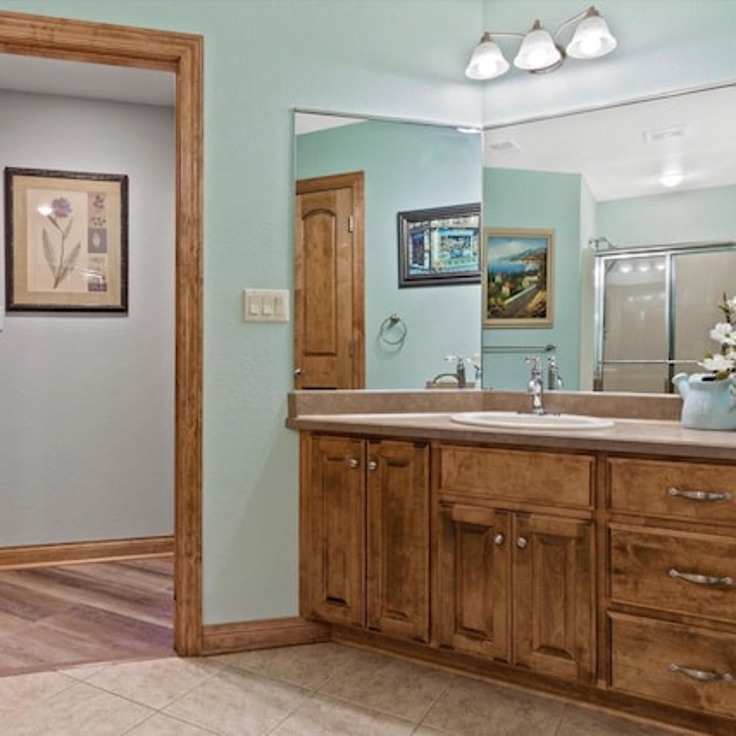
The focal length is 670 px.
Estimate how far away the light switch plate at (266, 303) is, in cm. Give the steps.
Opposite edges: (243, 305), (290, 305)
True size ~ 16.8 cm
Apparent size = 290 - 243 = 47 px
Distance from the camera = focal length * true size / apparent size = 670 * 16.8 / 47 = 239.5 cm
